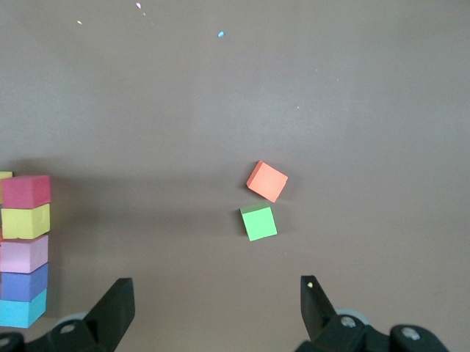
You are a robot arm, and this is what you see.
**What would it take, sideways and vertically, for the arm to point at the orange block seen at (266, 181)? No need to be exact.**
Shift 7 cm to the right and 0 cm up.

**Project the fingertip-to-green cube seen at (257, 215) vector onto the approach axis: how long is it? No need to be exact.**
It's 41 cm.

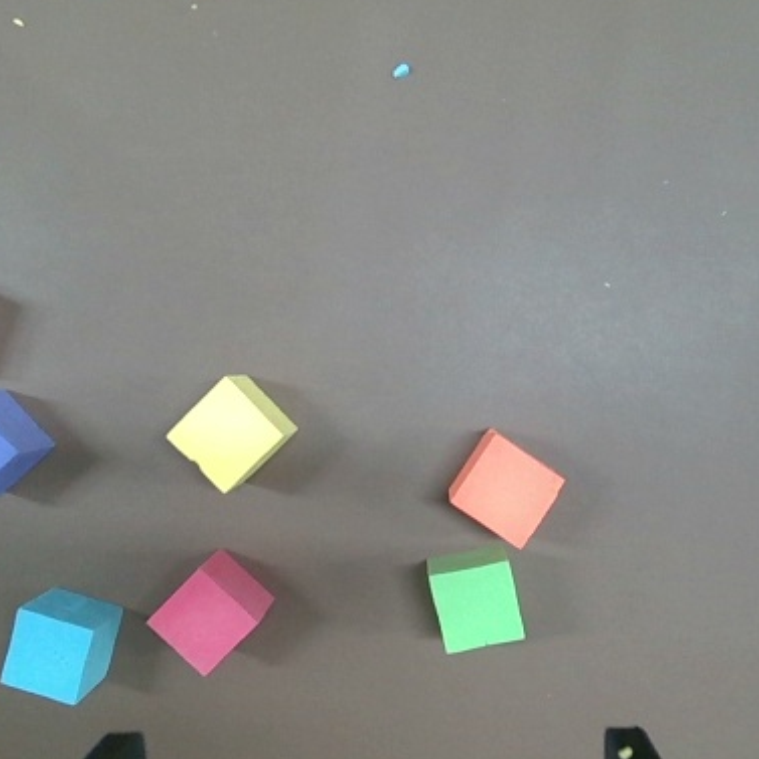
**Project the fingertip-to-pink block seen at (220, 602) vector onto the approach axis: how long is it? No need to be exact.**
It's 39 cm.

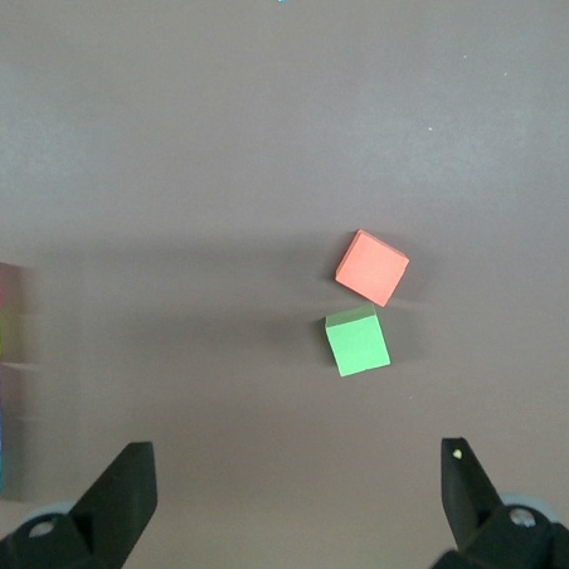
**Project the fingertip-to-orange block seen at (371, 267) vector onto the approach axis: how long is it? No need to be exact.**
It's 37 cm.

